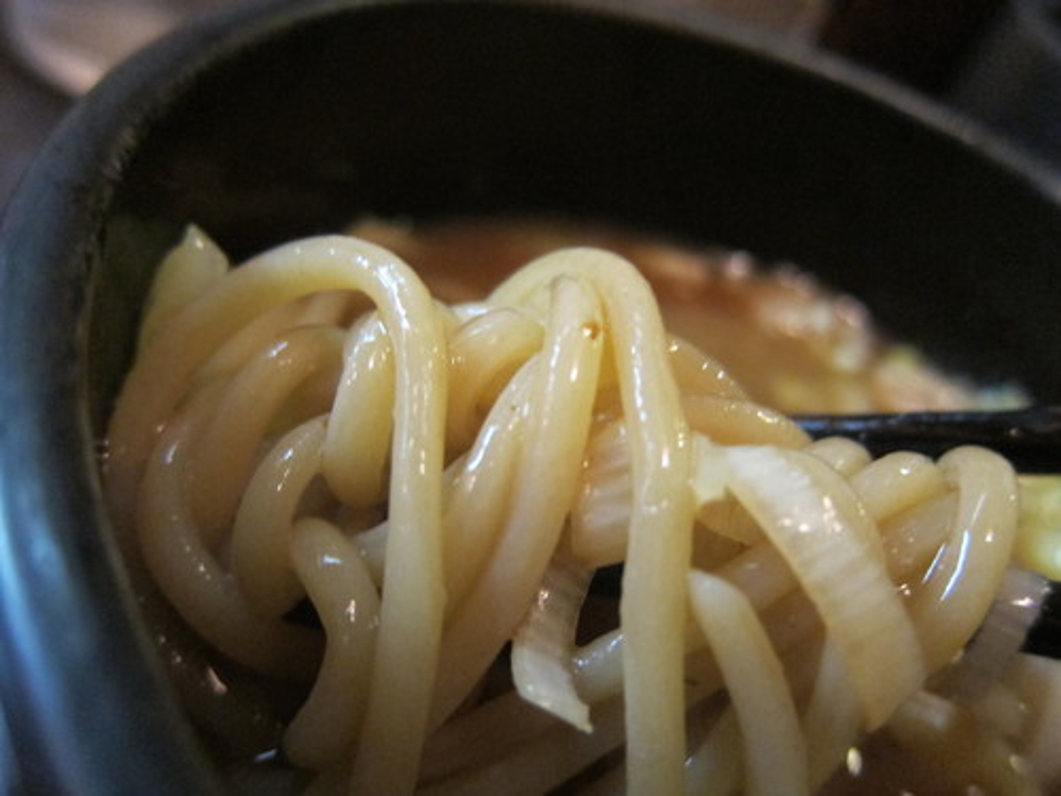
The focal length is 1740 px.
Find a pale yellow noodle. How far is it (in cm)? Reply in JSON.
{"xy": [531, 495], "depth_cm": 17.9}
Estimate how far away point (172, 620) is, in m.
0.186
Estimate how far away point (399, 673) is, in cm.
17.3
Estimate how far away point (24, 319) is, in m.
0.168
